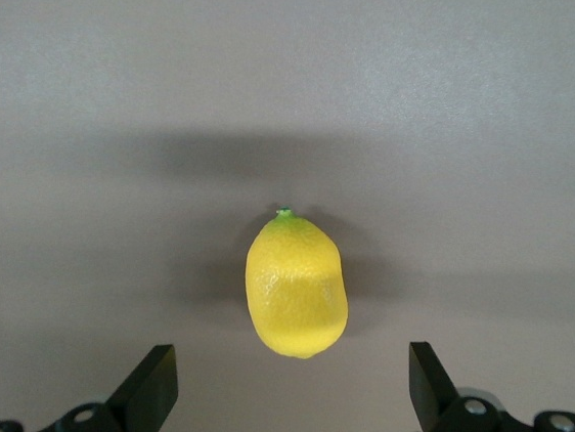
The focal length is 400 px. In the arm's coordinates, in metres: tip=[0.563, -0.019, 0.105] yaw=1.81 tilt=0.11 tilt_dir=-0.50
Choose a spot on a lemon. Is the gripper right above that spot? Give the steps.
Lemon: pixel (293, 276)
Spot straight below the gripper: (307, 290)
Gap right in the image ≈ -0.007 m
Gap up in the image ≈ 0.008 m
Image right, in the arm's axes = (cos(yaw), sin(yaw)) = (cos(1.81), sin(1.81)) = (-0.237, 0.972)
Image up, in the arm's axes = (-sin(yaw), cos(yaw)) = (-0.972, -0.237)
Move = gap right × image right + gap up × image up = -0.007 × (-0.237, 0.972) + 0.008 × (-0.972, -0.237) = (-0.006, -0.009) m
Target = tip + move = (0.563, -0.019) + (-0.006, -0.009) = (0.557, -0.028) m
Length of the move = √((-0.006)² + (-0.009)²) = 0.011 m
Lined up (within 0.02 m)? 0.011 < 0.02, so yes
